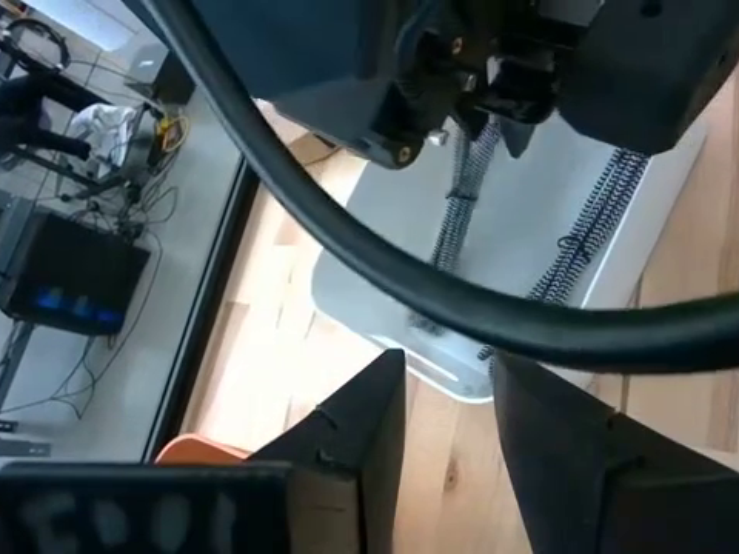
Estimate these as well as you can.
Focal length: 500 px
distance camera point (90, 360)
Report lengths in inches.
approx. 107.6 in
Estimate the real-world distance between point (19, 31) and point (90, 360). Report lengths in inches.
approx. 79.9 in
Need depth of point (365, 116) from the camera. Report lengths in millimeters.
approx. 140 mm
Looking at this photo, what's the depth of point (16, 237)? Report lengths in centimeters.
approx. 243.5 cm
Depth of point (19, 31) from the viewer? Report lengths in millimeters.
approx. 3087 mm
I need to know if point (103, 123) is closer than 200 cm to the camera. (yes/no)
no
